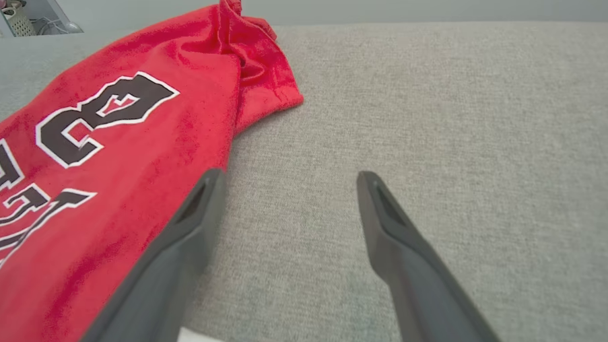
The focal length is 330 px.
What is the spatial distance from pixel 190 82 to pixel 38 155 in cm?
10.6

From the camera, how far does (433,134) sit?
207mm

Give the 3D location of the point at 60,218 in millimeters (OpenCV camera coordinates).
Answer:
(-117, 23, 150)

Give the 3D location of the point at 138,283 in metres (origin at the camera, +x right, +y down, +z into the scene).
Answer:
(-0.033, 0.023, 0.066)

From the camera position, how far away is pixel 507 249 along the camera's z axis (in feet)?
0.526

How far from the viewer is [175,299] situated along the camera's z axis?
69mm

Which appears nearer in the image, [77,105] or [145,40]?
[77,105]

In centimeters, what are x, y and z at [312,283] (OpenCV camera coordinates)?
(0.3, 5.2, 15.8)

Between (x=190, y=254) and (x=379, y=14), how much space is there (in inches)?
19.38

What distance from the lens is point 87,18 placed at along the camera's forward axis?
2.231ft

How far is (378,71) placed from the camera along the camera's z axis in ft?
0.837

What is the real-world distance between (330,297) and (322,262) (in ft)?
0.053

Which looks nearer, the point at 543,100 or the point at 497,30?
the point at 543,100

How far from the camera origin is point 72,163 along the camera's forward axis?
182 mm

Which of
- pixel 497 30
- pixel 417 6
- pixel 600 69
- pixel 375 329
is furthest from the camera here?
pixel 417 6

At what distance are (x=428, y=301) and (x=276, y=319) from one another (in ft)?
0.322

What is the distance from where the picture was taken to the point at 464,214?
0.173m

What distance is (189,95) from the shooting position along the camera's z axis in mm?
204

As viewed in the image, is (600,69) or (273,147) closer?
(273,147)

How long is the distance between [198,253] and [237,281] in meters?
0.087

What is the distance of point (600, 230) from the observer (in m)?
0.162

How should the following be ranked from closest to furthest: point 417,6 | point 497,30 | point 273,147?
point 273,147 < point 497,30 < point 417,6
